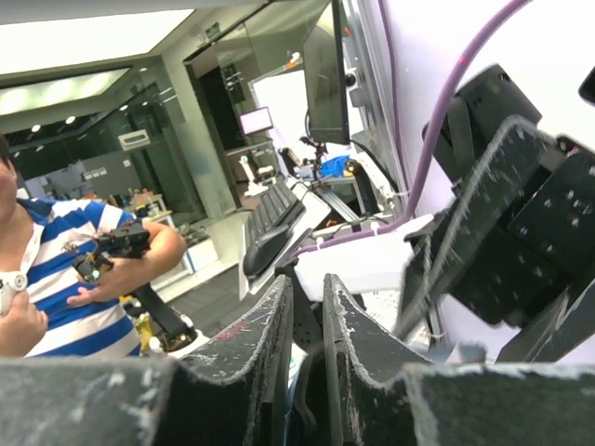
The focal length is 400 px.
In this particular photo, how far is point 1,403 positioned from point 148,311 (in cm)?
110.7

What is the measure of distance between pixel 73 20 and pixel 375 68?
14.270ft

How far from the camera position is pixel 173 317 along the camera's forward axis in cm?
105.4

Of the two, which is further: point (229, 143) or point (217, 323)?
point (229, 143)

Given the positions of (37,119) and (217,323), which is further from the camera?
(37,119)

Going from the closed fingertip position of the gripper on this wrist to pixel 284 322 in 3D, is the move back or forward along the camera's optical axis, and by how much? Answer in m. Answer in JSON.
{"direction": "back", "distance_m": 0.046}

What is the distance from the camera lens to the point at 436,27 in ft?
1.93

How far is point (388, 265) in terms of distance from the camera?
37.8cm

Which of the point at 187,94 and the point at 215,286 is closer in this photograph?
the point at 215,286

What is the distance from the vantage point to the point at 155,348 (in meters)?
1.02

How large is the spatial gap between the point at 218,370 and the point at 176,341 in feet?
3.40

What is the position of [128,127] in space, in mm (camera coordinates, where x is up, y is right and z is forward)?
(1321, -2332, 5704)

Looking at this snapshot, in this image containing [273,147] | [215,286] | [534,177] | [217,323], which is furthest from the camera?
[215,286]

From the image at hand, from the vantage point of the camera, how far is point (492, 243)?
8.03 inches

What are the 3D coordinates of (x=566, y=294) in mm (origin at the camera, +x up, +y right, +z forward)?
(-32, 122, 174)

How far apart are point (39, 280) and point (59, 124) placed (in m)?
5.47

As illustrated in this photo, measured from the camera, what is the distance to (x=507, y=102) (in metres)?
0.25

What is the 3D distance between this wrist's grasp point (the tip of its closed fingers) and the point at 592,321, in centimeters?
11.9

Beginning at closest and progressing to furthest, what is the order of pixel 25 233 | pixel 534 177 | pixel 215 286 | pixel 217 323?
pixel 534 177 < pixel 25 233 < pixel 217 323 < pixel 215 286

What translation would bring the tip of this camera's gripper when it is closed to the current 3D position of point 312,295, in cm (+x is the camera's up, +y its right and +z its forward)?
(-6.6, 1.5, 33.6)

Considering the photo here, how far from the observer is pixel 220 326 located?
10.247ft

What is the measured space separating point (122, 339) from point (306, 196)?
25.51 inches

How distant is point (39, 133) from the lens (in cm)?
545.8

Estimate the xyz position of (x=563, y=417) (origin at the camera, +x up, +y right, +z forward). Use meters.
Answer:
(-0.015, 0.021, 0.030)

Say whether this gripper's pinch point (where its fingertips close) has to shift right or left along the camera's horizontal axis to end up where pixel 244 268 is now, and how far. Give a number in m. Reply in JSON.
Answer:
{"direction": "left", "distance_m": 0.089}

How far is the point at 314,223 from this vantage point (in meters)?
0.61

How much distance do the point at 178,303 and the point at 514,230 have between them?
4.05 meters
